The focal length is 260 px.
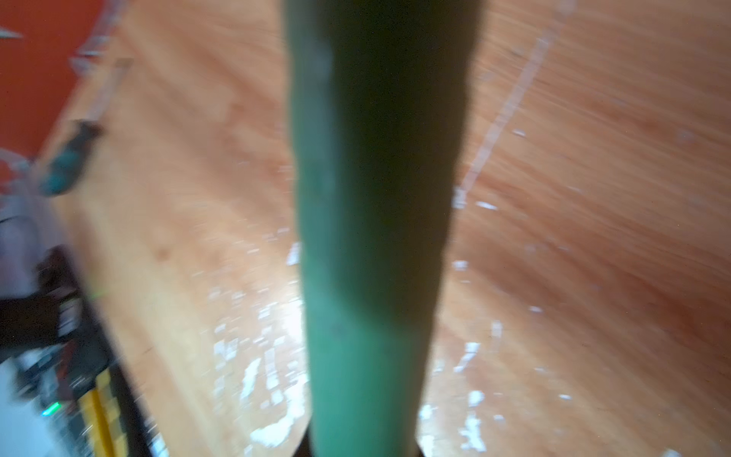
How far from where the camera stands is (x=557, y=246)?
0.534 ft

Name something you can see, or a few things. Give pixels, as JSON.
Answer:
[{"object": "green pen", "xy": [356, 237]}]

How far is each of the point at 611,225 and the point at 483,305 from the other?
0.087 m

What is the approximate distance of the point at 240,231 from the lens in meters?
0.256

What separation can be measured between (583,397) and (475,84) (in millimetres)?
203

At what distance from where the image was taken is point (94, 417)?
0.279 metres

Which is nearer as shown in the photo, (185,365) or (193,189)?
(185,365)

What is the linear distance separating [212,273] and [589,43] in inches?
14.03

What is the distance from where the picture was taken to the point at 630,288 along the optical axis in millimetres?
148

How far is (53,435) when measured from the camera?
31.5cm

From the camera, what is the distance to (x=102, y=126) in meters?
0.375

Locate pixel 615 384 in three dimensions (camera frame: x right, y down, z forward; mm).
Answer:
(146, 85, 145)

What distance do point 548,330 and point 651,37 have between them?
18.3 cm

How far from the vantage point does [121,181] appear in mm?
340

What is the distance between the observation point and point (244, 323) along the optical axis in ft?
0.787

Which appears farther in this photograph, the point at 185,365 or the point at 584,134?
the point at 185,365

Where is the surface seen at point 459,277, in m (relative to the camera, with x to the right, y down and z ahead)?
(0.072, 0.036, 0.181)

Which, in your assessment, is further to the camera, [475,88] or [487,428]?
[475,88]
